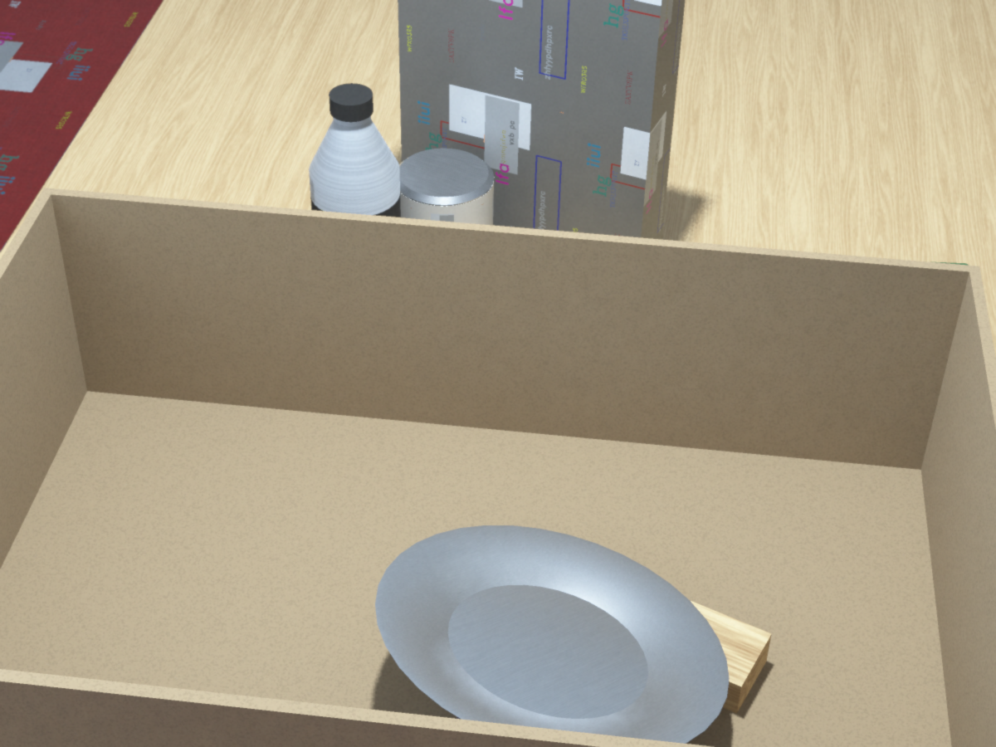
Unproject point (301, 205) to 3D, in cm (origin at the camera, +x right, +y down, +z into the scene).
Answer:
(-16.3, -13.9, 137.0)

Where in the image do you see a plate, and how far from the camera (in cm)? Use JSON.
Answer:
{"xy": [550, 635], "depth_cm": 95.2}

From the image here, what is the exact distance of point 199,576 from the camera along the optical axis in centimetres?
104.1

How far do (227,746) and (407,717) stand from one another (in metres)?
0.090

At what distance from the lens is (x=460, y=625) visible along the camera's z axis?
3.087ft

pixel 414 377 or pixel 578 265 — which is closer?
pixel 578 265

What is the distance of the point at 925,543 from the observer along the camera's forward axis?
107.5cm

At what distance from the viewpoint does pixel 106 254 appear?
109.7 centimetres

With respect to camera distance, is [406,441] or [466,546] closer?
[466,546]

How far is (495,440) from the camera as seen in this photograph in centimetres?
114.5

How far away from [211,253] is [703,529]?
1.214ft

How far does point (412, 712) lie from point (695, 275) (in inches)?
12.82

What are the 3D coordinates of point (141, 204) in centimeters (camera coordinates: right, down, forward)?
(-23.0, -10.9, 106.8)

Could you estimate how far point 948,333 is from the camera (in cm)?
105.4

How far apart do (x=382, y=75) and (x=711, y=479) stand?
0.603 m

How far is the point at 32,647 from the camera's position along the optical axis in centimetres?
99.4

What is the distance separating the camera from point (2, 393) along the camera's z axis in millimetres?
1020
